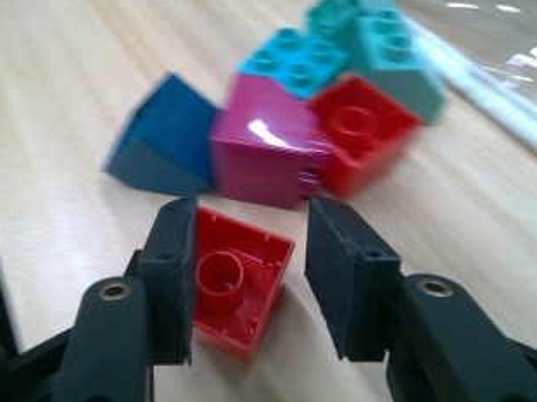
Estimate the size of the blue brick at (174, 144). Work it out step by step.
Physical span ≈ 3.9 cm
Endpoints: (150, 190), (201, 96)
Span in pixels = √((201 − 150)² + (190 − 96)²) = 107 px
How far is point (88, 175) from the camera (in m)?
0.148
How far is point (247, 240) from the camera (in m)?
0.095
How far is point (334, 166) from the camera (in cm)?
12.3
